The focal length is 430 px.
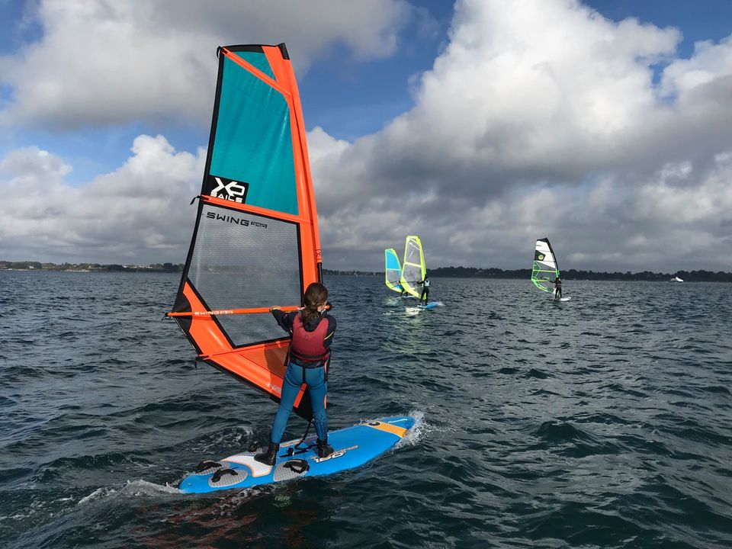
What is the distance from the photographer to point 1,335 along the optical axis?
1722 cm

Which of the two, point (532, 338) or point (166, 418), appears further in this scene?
point (532, 338)

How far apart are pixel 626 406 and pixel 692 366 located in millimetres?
5687

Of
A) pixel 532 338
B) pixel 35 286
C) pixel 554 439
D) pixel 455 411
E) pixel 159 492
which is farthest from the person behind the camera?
pixel 35 286

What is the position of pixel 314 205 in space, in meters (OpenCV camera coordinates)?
(-0.75, -1.01, 6.30)

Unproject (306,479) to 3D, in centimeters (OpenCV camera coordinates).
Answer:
(-78, 270, 570)

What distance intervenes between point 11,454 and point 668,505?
8.85 m

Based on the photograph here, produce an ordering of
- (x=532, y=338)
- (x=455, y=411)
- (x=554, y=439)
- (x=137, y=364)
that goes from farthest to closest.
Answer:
(x=532, y=338)
(x=137, y=364)
(x=455, y=411)
(x=554, y=439)

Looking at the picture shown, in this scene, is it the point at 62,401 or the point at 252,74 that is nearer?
the point at 252,74

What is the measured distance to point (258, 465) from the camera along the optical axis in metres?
5.78

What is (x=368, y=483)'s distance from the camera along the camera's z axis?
564 cm

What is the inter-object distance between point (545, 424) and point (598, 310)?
29243 mm

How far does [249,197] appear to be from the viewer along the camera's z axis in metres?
5.90

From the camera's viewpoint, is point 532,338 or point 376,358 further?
point 532,338

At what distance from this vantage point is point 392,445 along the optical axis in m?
6.73

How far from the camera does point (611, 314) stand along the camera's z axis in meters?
29.8

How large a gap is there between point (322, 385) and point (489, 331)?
16661 mm

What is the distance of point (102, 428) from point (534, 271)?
44.8 metres

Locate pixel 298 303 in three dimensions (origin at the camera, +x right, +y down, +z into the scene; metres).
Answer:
(-1.01, 0.44, 6.45)

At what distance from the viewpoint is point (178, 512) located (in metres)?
4.77

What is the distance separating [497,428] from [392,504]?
10.7 ft

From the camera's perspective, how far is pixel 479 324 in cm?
2394

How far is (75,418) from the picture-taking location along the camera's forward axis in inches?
316
